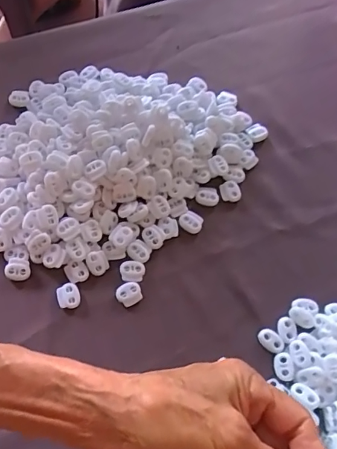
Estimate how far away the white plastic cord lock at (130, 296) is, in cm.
40.4
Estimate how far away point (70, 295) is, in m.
0.397
